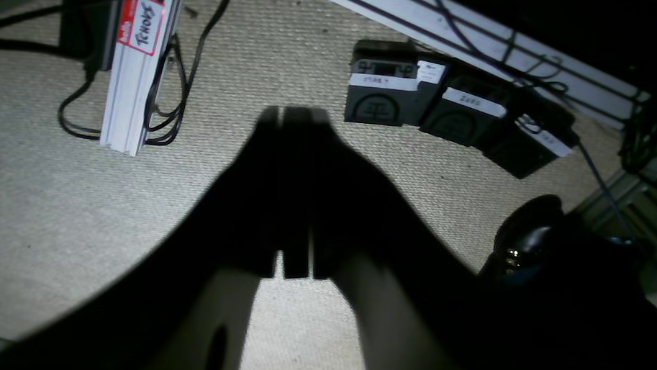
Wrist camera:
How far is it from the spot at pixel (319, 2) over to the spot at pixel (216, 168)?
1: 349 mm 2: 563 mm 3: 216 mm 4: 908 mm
1
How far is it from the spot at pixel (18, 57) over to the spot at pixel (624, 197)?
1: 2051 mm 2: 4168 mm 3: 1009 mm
3
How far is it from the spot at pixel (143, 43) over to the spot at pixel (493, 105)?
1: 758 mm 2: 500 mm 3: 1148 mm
2
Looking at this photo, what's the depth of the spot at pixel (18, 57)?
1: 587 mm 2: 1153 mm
1
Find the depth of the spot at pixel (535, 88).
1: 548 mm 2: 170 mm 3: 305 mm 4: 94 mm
1
